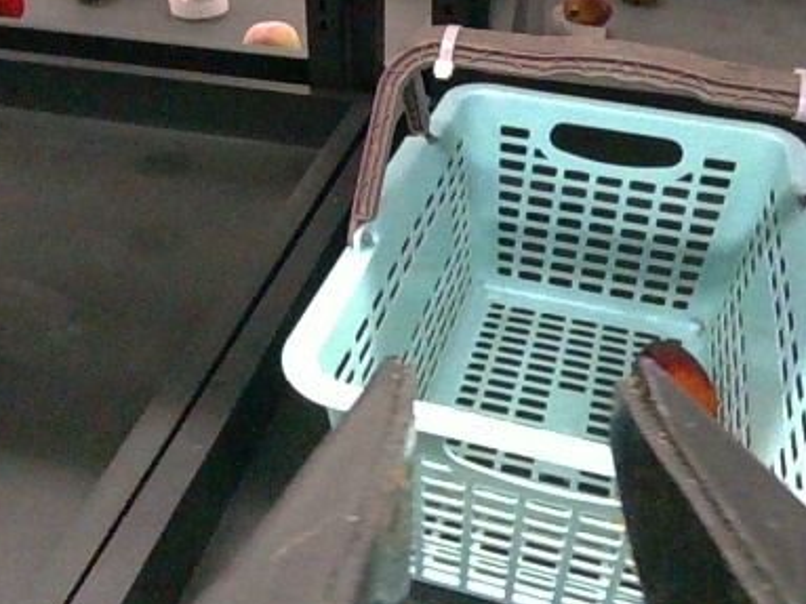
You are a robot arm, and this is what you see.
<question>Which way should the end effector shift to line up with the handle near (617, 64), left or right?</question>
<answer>right</answer>
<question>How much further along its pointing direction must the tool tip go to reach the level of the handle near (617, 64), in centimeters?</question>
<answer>36.5</answer>
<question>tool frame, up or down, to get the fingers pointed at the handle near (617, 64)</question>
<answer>down</answer>
